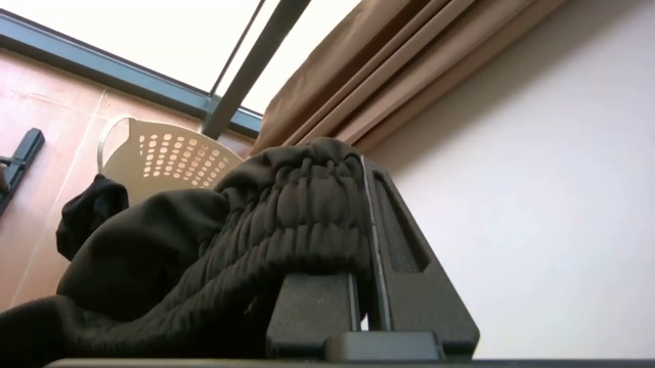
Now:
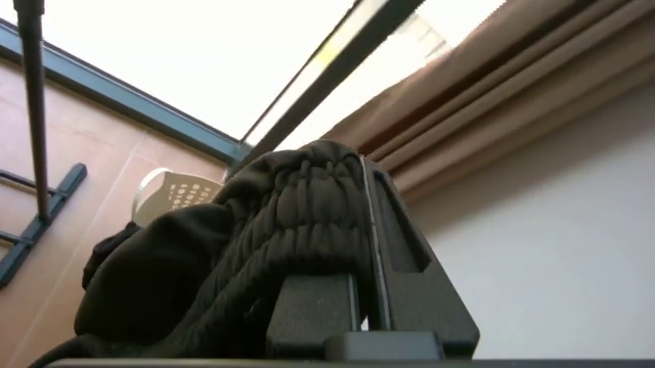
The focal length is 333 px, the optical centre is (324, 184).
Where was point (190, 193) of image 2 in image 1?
[163, 146]
